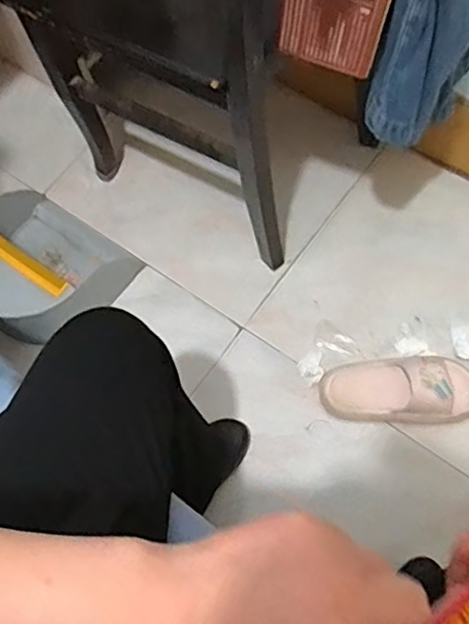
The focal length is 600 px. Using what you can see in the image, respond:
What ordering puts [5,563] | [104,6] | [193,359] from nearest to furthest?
[5,563] < [104,6] < [193,359]

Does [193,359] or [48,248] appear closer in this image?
[193,359]

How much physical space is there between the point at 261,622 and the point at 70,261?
1067 mm

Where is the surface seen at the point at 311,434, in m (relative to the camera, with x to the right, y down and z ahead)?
(0.131, 0.209, 1.005)

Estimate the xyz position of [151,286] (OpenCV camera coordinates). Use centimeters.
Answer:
(-15.4, -4.6, 114.5)

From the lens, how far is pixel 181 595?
0.800 feet

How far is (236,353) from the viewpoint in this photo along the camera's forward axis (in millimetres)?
1085

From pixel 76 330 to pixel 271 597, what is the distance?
404 mm

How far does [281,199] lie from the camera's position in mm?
1211

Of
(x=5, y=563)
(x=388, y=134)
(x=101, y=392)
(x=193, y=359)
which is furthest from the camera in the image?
(x=193, y=359)

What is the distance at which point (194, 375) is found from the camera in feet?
3.530

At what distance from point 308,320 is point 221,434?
0.269m

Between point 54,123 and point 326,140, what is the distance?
55.8 centimetres

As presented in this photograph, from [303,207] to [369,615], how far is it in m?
1.032

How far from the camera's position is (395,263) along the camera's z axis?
1.144 meters

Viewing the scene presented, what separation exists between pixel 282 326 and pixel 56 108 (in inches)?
25.84

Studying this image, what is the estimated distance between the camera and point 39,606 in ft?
0.789

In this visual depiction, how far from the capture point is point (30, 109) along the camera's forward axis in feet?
4.281

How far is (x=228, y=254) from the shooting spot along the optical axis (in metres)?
1.184

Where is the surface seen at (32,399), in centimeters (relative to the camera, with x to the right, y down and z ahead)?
(-18.6, 8.2, 56.1)

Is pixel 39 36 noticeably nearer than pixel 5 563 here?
No

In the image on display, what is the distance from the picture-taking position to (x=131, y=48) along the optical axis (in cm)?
98.7

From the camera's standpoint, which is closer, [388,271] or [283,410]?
[283,410]
